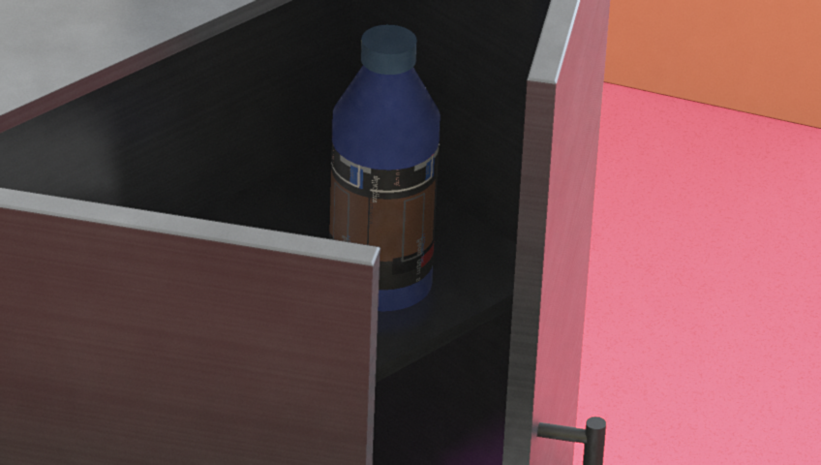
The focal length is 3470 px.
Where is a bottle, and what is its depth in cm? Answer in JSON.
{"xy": [387, 166], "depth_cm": 190.6}
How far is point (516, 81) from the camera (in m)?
1.963
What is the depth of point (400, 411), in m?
2.178
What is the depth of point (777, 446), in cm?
329.0
